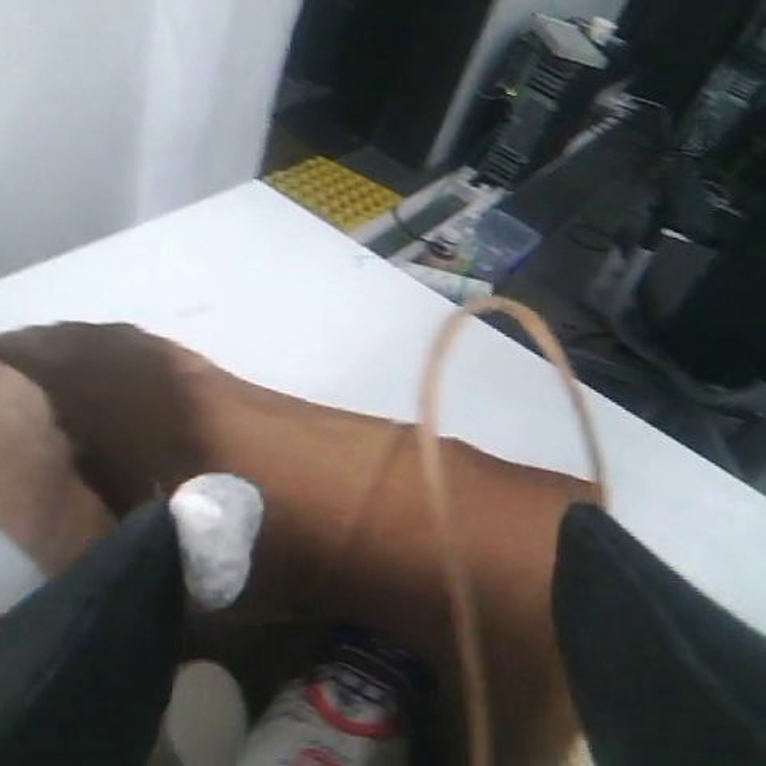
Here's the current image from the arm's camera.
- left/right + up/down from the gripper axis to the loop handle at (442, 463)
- 0.024 meters to the right, then 0.049 meters down.
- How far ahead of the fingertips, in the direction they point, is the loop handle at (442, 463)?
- Approx. 0.118 meters.
